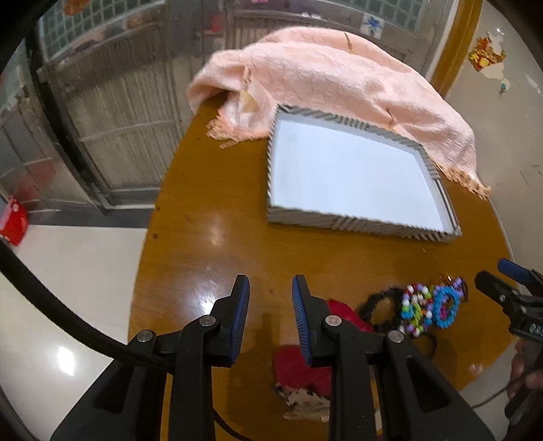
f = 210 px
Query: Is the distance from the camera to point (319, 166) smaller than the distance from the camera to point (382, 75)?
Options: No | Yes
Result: Yes
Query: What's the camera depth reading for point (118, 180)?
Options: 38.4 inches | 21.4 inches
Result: 38.4 inches
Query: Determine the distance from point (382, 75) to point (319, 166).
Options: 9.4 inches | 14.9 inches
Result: 14.9 inches
